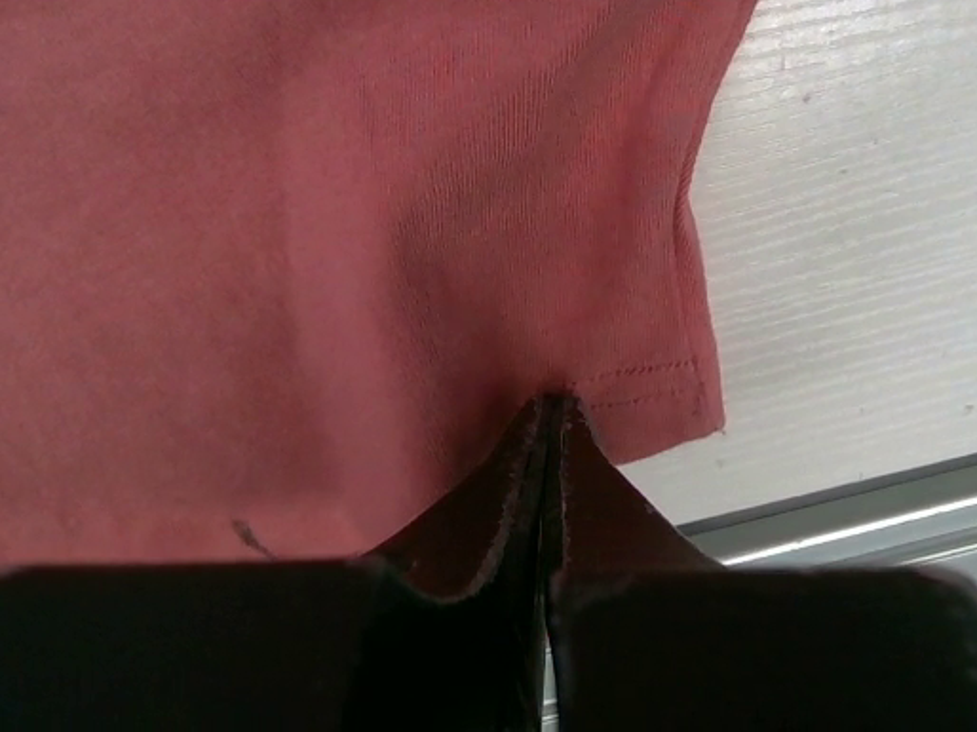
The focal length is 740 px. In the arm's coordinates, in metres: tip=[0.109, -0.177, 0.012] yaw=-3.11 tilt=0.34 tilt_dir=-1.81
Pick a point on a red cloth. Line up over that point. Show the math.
Red cloth: pixel (343, 99)
Going straight down, the gripper lands at: (555, 391)
Offset right in the picture ≈ -0.033 m
Offset up in the picture ≈ 0.061 m
Picture right, in the arm's axes = (cos(yaw), sin(yaw)) = (cos(-3.11), sin(-3.11)) = (-1.000, -0.032)
Picture up, in the arm's axes = (-sin(yaw), cos(yaw)) = (0.032, -1.000)
Move = offset right * picture right + offset up * picture up = -0.033 * (-1.000, -0.032) + 0.061 * (0.032, -1.000) = (0.035, -0.060) m
Target = tip + move = (0.109, -0.177) + (0.035, -0.060) = (0.144, -0.237) m
Length of the move = sqrt(0.035^2 + (-0.060)^2) = 0.069 m
Already lined up (within 0.02 m)? 0.069 >= 0.02, so no
